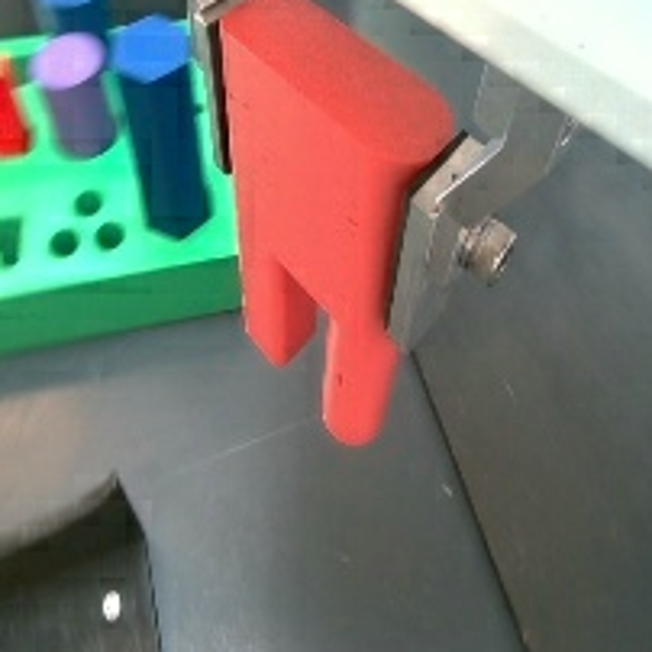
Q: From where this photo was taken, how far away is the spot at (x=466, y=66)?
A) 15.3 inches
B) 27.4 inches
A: A
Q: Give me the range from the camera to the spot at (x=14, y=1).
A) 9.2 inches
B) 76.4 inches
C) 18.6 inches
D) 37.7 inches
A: C
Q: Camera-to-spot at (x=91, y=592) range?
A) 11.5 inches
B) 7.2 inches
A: A
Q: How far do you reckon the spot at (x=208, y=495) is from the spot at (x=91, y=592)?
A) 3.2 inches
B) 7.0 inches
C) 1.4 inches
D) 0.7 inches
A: A
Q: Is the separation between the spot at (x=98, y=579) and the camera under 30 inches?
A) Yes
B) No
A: A
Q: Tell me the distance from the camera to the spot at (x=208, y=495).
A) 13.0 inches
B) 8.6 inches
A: A
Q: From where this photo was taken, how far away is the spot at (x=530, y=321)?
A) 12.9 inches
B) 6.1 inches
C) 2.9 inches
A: A
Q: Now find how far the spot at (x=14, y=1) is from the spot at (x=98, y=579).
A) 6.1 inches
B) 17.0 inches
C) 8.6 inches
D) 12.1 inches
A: B
